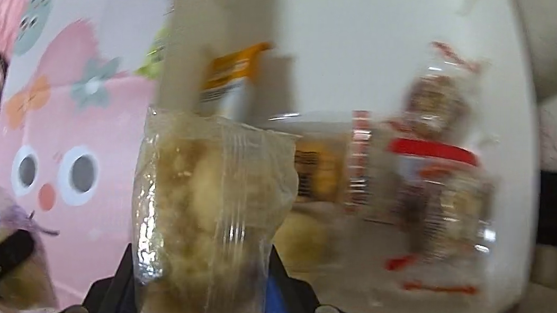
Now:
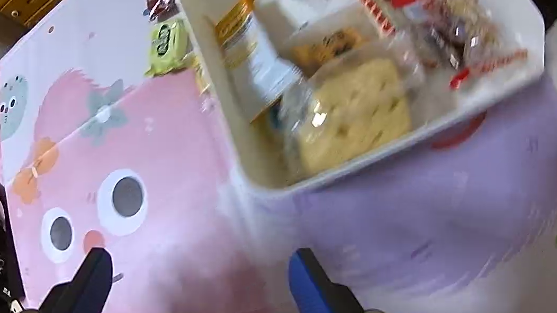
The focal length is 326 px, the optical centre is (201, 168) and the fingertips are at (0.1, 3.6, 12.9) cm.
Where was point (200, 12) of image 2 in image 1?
[204, 39]
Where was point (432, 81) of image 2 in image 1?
[373, 245]
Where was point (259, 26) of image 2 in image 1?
[240, 100]
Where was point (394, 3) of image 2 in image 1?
[394, 147]
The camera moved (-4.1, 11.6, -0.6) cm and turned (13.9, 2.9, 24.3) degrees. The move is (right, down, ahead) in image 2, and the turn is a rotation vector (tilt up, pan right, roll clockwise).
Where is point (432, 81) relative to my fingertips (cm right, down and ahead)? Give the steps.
Same point in image 1: (373, 245)
Lens distortion: too large to triangulate
Depth ≈ 19.0 cm
Right of the camera ≈ 17.1 cm
Down from the camera ≈ -6.5 cm
From the fingertips = (right, down, depth) - fingertips = (17.1, -6.5, 19.0) - (0.1, 3.6, 12.9) = (17.0, -10.1, 6.1) cm
Would closing now pinch that exact spot? no
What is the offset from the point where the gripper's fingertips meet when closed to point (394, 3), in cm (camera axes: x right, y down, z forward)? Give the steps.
Same point in image 1: (394, 147)
Lens distortion: too large to triangulate
Depth ≈ 19.5 cm
Right of the camera ≈ 14.9 cm
Down from the camera ≈ -12.7 cm
From the fingertips = (right, down, depth) - fingertips = (14.9, -12.7, 19.5) - (0.1, 3.6, 12.9) = (14.8, -16.3, 6.6) cm
Would closing now pinch that exact spot? no
